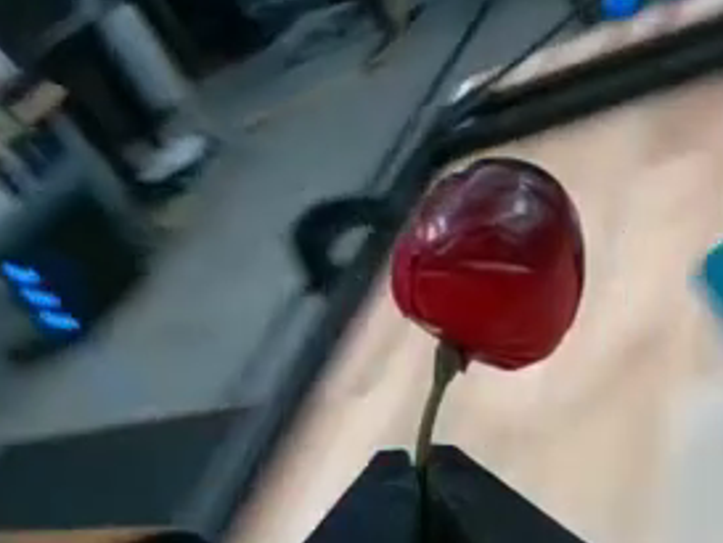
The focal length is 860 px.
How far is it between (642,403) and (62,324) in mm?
3250

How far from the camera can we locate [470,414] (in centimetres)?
45.1

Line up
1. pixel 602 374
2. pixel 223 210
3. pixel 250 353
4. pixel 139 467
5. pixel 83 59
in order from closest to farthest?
pixel 602 374, pixel 139 467, pixel 250 353, pixel 223 210, pixel 83 59

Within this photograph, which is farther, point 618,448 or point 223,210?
point 223,210

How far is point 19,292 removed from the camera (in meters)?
3.284

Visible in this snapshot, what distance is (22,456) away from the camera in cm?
275.6

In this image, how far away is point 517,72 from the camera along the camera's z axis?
818 mm

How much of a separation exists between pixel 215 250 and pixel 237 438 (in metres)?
3.011

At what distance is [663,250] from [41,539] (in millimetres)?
2194

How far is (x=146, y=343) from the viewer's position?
303.3cm

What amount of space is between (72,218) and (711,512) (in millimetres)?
3322

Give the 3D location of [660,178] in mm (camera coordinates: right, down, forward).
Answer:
(189, -58, 555)

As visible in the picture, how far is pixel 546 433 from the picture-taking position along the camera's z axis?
1.347 ft

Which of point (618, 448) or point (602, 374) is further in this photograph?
point (602, 374)

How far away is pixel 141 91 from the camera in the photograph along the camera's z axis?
176.94 inches

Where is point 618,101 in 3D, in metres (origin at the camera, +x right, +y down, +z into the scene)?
(0.198, -0.130, 0.681)

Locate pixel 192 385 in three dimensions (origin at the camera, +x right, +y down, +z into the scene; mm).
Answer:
(-516, 348, 2576)

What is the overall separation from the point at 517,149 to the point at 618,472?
0.385 meters

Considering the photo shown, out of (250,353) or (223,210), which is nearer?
(250,353)

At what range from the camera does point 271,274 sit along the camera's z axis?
297.4 centimetres

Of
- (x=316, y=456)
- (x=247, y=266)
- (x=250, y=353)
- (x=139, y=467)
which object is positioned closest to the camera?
(x=316, y=456)

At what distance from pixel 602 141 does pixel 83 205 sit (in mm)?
3076

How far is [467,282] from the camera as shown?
105 mm
